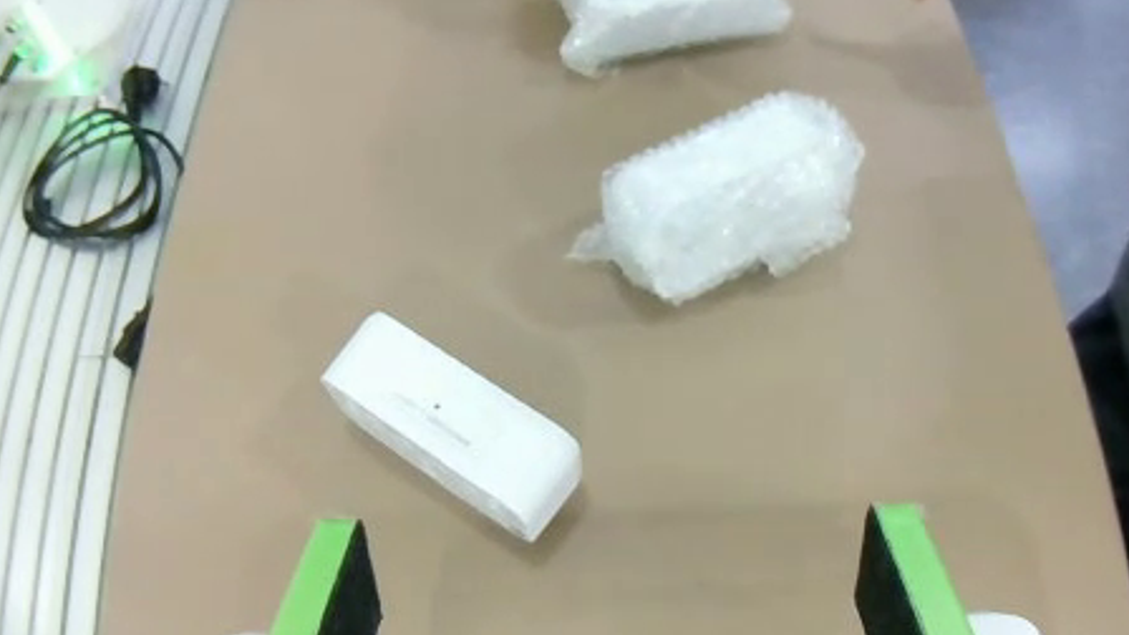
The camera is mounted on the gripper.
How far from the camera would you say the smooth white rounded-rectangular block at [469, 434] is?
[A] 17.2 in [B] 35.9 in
[A]
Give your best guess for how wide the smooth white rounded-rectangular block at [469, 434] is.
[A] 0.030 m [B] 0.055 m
[B]
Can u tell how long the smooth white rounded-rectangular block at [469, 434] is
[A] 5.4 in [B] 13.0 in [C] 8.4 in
[A]
